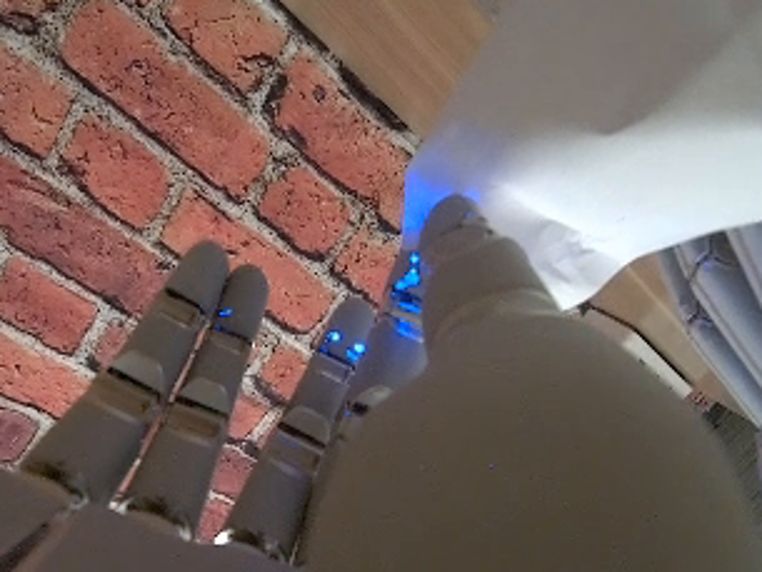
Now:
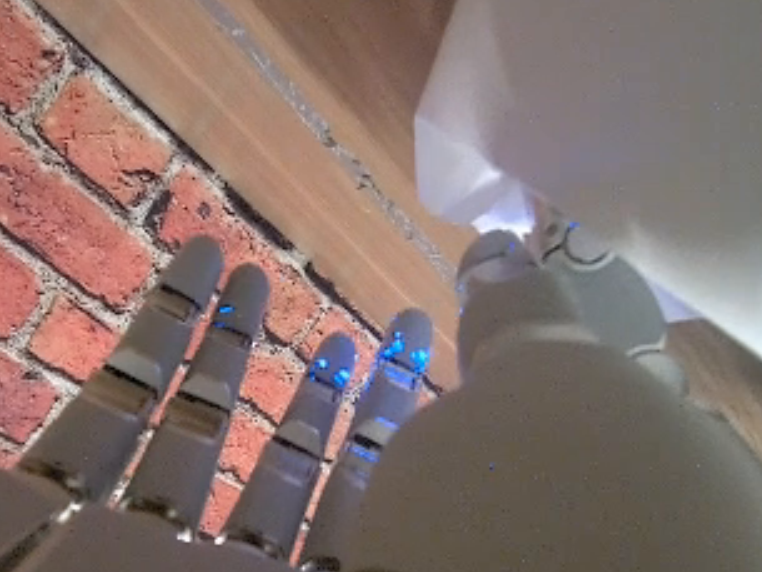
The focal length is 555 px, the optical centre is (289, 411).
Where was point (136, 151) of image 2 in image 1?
[253, 35]
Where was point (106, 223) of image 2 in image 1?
[227, 112]
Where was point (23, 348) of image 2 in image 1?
[157, 239]
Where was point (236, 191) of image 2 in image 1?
[351, 70]
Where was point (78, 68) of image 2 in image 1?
out of view
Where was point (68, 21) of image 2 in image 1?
out of view
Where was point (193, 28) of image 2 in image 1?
out of view
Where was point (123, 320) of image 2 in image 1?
[243, 210]
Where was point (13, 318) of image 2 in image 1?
[148, 210]
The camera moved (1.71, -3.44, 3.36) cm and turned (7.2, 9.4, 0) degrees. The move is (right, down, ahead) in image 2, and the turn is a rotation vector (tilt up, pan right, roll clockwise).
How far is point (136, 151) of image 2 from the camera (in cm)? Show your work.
Match in image 1: (253, 35)
Lens distortion: small, but non-square pixels can throw off triangulation
Estimated depth ≈ 44.0 cm
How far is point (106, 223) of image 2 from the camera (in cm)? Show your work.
Match in image 1: (227, 112)
Lens distortion: small, but non-square pixels can throw off triangulation
Estimated depth ≈ 45.0 cm
